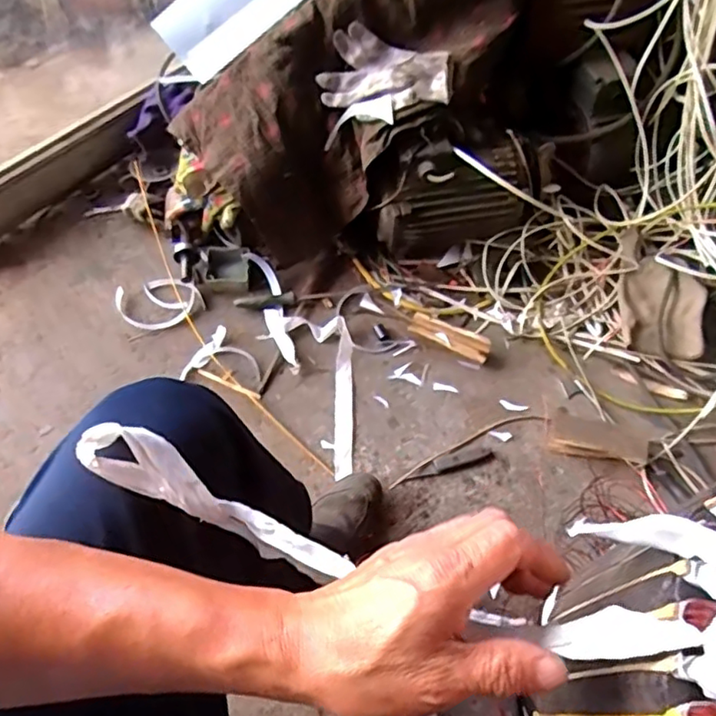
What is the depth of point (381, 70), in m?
0.86
